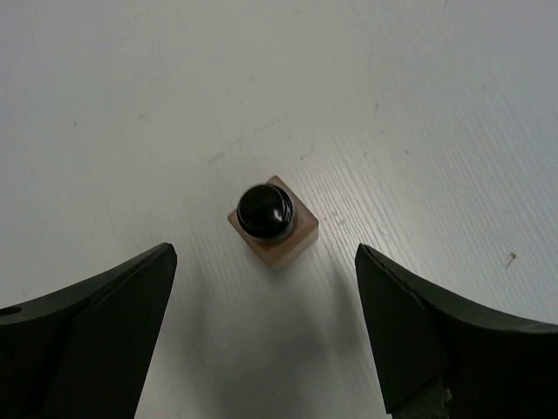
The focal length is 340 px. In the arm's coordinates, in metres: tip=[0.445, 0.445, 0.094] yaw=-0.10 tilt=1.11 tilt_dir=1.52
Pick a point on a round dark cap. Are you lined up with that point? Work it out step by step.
Round dark cap: pixel (264, 209)
Where the gripper would land, going straight down: (264, 252)
Offset right in the picture ≈ 0.004 m
Offset up in the picture ≈ 0.012 m
Picture right, in the arm's axes = (cos(yaw), sin(yaw)) = (cos(-0.10), sin(-0.10)) = (0.995, -0.100)
Picture up, in the arm's axes = (-sin(yaw), cos(yaw)) = (0.100, 0.995)
Move = offset right × picture right + offset up × picture up = 0.004 × (0.995, -0.100) + 0.012 × (0.100, 0.995) = (0.005, 0.012) m
Target = tip + move = (0.445, 0.445) + (0.005, 0.012) = (0.450, 0.457) m
Length of the move = √(0.005² + 0.012²) = 0.013 m
Lined up (within 0.02 m)? 0.013 < 0.02, so yes
